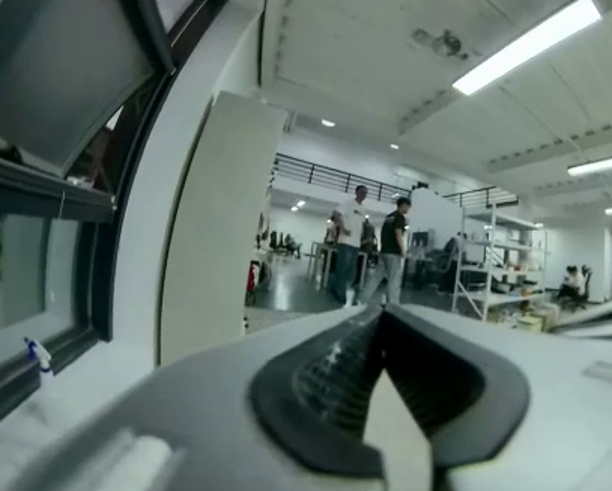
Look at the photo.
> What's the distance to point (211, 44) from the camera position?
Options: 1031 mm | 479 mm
1031 mm
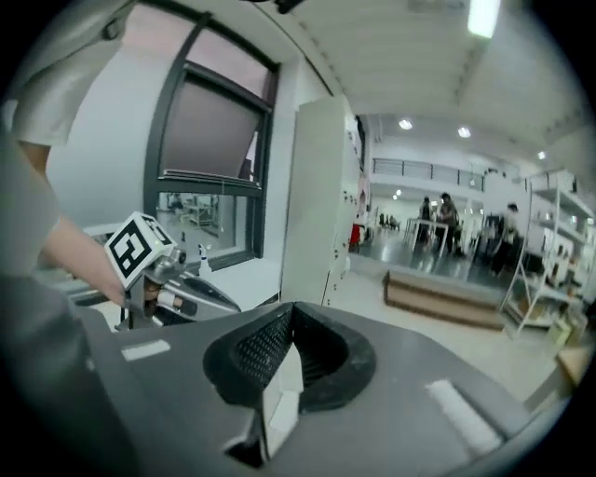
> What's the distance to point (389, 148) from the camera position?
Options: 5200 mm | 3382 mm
5200 mm
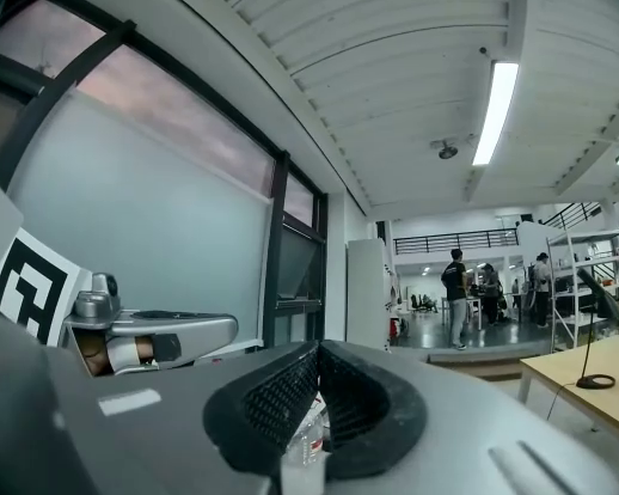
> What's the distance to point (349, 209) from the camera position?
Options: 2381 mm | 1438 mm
2381 mm
